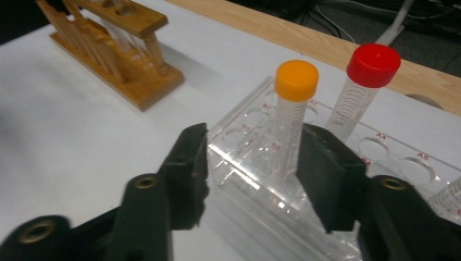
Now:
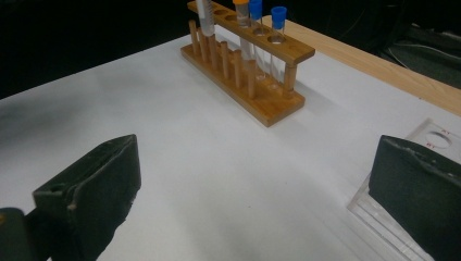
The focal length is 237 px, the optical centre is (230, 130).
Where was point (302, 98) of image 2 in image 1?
[179, 73]
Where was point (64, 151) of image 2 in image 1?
out of view
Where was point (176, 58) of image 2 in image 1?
[48, 47]
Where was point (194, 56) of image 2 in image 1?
[62, 42]
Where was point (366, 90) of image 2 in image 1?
[252, 54]
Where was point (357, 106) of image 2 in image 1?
[240, 72]
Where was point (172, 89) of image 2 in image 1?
[37, 86]
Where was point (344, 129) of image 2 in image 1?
[224, 100]
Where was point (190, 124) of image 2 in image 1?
[55, 124]
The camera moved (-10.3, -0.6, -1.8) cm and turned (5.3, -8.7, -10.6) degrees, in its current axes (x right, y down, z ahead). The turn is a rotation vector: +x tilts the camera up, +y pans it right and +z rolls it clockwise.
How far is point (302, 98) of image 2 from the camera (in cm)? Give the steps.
Same point in image 1: (179, 73)
Lens distortion: small
With the camera's turn undone = (179, 73) rotated by (-5.3, 8.7, 10.6) degrees = (225, 92)
Shift in x = 225 − 302 = -77 px
Pixels from centre = 225 − 230 = -5 px
Depth = (focal length × move right − pixels from centre × move ahead) / shift = (237 × (-10.3) − (-5) × (-1.8)) / (-77) = (-2441.1 − 9) / (-77) = -2450.1 / (-77) = 31.8 cm
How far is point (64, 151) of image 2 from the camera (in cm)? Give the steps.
Same point in image 1: out of view, so can't triangulate
Depth by eye ≈ 29.3 cm
